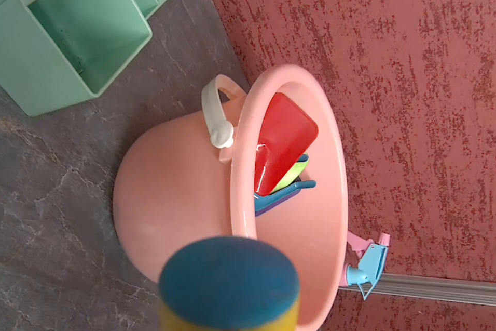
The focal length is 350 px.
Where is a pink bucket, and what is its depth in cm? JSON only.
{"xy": [184, 200], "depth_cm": 27.0}
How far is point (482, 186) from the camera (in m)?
0.571
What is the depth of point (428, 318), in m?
0.752
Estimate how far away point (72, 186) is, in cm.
32.0
